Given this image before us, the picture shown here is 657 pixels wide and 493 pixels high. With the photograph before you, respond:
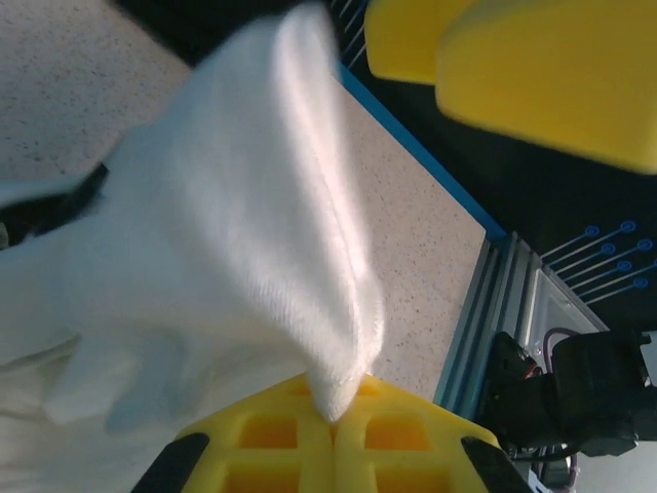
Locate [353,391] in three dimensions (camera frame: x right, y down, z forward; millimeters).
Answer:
(5, 27, 73)

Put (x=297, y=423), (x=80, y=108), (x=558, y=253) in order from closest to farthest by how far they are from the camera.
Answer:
(x=297, y=423), (x=80, y=108), (x=558, y=253)

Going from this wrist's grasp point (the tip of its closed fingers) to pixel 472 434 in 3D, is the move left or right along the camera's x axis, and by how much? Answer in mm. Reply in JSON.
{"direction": "right", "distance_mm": 22}

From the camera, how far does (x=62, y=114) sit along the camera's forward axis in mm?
310

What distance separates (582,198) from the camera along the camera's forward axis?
0.560 metres

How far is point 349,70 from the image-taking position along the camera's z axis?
23.96 inches

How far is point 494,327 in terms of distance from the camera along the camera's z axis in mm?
487

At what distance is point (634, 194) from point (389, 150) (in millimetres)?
331

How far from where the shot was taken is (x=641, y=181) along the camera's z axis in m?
0.513

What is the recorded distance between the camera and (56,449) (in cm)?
18.6

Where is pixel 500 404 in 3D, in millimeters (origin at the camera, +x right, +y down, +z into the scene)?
(171, 157, 394)

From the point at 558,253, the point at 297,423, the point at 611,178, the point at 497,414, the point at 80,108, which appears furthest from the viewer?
the point at 558,253

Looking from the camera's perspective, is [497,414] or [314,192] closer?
[314,192]

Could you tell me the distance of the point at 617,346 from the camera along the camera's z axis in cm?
32.4

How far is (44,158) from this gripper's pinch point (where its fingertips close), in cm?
29.9

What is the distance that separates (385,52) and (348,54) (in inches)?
21.81

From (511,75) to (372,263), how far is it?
0.362m

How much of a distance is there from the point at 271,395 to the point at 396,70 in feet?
0.276

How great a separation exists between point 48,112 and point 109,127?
0.042 meters

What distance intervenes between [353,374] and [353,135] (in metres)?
0.478

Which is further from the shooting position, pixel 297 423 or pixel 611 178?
pixel 611 178

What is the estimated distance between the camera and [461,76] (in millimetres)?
66

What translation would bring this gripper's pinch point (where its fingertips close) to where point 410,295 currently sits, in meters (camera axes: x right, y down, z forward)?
(0.086, 0.019, 0.336)

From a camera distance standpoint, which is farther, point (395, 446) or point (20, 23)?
point (20, 23)

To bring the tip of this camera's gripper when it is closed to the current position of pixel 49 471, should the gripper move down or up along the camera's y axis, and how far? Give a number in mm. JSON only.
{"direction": "down", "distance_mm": 73}

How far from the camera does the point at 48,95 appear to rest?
31.2cm

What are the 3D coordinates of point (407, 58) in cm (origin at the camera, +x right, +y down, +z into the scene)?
(2.0, -4.8, 10.2)
